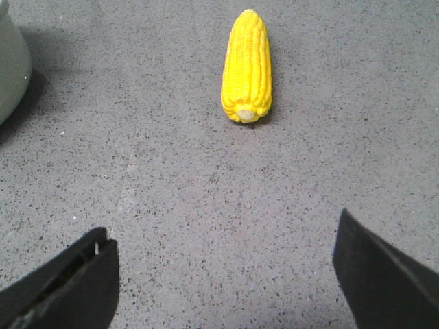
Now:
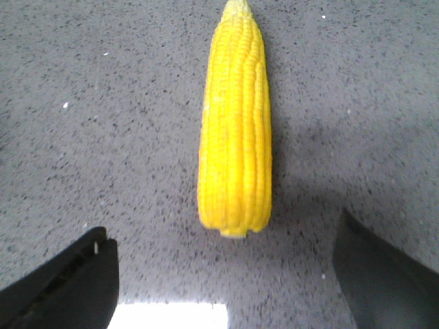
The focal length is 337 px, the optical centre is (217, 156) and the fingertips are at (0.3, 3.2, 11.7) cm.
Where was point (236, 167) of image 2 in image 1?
[248, 68]
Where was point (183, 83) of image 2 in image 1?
[212, 58]
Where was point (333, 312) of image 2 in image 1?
[319, 172]
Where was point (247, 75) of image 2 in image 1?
[255, 32]
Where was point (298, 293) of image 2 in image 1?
[292, 161]
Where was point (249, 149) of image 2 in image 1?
[256, 62]
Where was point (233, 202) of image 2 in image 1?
[246, 83]
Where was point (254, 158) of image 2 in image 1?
[260, 66]
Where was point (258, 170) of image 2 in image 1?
[262, 72]
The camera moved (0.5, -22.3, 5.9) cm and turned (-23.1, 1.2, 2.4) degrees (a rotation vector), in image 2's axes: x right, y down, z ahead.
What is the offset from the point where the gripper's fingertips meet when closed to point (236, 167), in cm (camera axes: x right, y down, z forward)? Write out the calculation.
Same point in image 1: (248, 68)
Lens distortion: small
Without the rotation = (248, 68) rotated by (23.1, -1.2, -2.4) degrees = (239, -106)
Shift in y = -106 - 167 = -273 px
Pixels from centre = -106 - 156 = -262 px
Depth = (focal length * move down - pixels from centre * move ahead) / shift = (337 * (-22.3) - (-262) * 5.9) / (-273) = (-7515.1 - (-1545.8)) / (-273) = -5969.3 / (-273) = 21.9 cm
Right of the camera = (x - centre x) * depth / focal length = (236 - 217) * 21.9 / 337 = 1.2 cm
Down from the camera = (y - centre y) * depth / focal length = (167 - 156) * 21.9 / 337 = 0.7 cm
From the fingertips = (right, down, depth) - fingertips = (1.2, 0.7, 21.9) - (0.3, 3.2, 11.7) = (0.9, -2.5, 10.2) cm
Between the fingers? no
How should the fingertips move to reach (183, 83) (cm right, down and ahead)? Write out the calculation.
Same point in image 1: (212, 58)
Lens distortion: small
Without the rotation = (212, 58) rotated by (23.1, -1.2, -2.4) degrees = (194, -120)
Shift in y = -120 - 83 = -203 px
Pixels from centre = -120 - 156 = -276 px
Depth = (focal length * move down - pixels from centre * move ahead) / shift = (337 * (-22.3) - (-276) * 5.9) / (-203) = (-7515.1 - (-1628.4)) / (-203) = -5886.7 / (-203) = 29.0 cm
Right of the camera = (x - centre x) * depth / focal length = (183 - 217) * 29.0 / 337 = -2.9 cm
Down from the camera = (y - centre y) * depth / focal length = (83 - 156) * 29.0 / 337 = -6.3 cm
From the fingertips = (right, down, depth) - fingertips = (-2.9, -6.3, 29.0) - (0.3, 3.2, 11.7) = (-3.2, -9.5, 17.3) cm
Between the fingers? no
